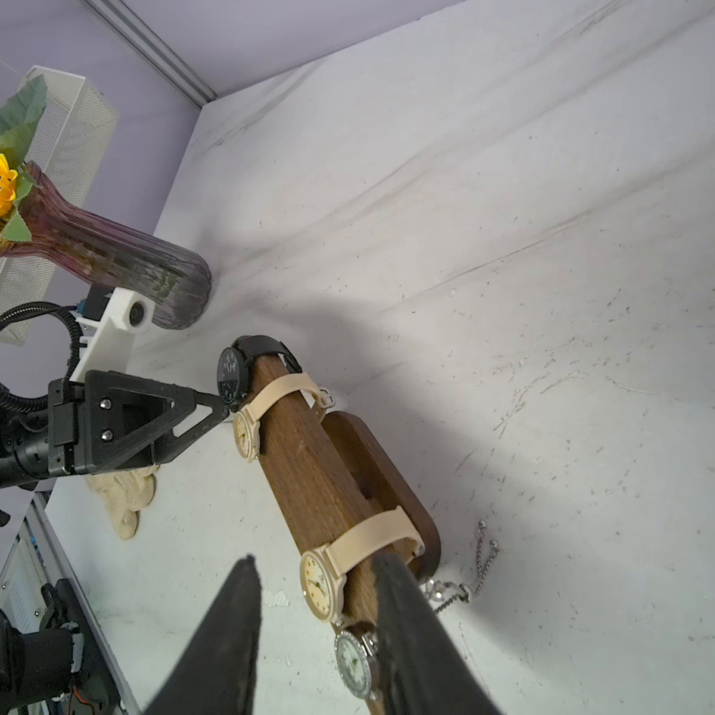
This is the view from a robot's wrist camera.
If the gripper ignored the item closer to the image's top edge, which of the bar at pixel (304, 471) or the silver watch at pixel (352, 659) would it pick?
the silver watch
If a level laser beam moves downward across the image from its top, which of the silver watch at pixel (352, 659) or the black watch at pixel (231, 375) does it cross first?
the black watch
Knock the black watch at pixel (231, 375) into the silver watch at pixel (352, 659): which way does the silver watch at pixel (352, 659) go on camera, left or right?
right
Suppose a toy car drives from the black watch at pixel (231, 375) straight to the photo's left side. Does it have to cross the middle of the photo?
no
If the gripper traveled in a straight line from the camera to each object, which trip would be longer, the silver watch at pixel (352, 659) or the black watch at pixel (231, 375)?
the black watch
